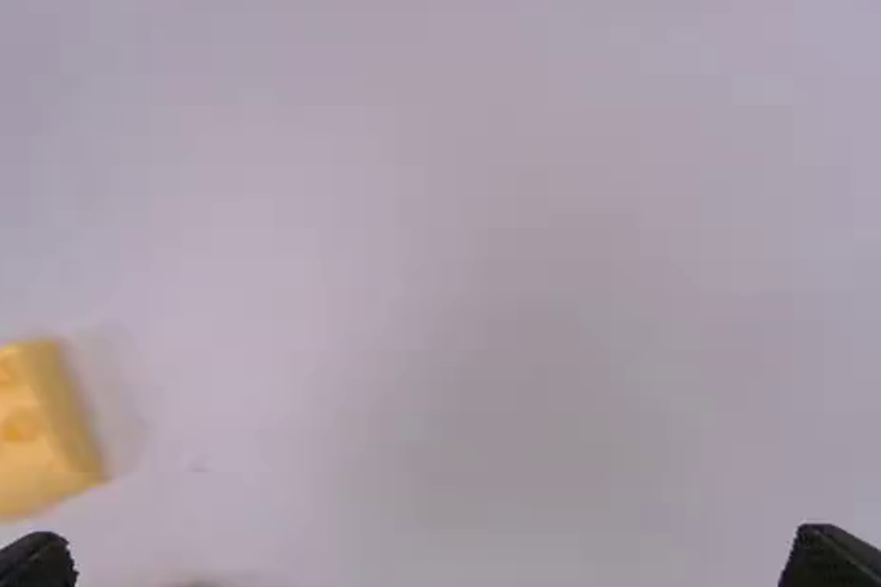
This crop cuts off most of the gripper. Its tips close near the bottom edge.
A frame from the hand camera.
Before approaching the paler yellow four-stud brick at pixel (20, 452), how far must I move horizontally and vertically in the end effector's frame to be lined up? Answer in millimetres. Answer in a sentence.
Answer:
Move 120 millimeters left and 62 millimeters down.
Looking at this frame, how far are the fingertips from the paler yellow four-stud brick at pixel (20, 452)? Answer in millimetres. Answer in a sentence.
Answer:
That's about 171 millimeters.
